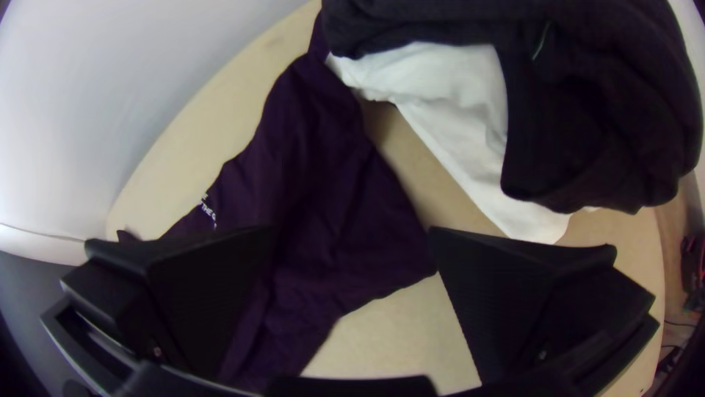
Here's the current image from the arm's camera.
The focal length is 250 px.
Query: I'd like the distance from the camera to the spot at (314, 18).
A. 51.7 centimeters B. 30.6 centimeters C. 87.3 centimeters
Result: B
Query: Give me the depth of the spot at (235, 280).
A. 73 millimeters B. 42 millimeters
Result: A
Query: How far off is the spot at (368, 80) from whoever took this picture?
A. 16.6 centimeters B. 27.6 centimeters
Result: A
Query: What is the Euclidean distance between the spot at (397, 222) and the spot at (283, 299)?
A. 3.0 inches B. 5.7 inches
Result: B
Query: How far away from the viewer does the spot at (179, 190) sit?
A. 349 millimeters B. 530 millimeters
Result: A
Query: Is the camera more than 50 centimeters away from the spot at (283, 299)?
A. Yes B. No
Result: B
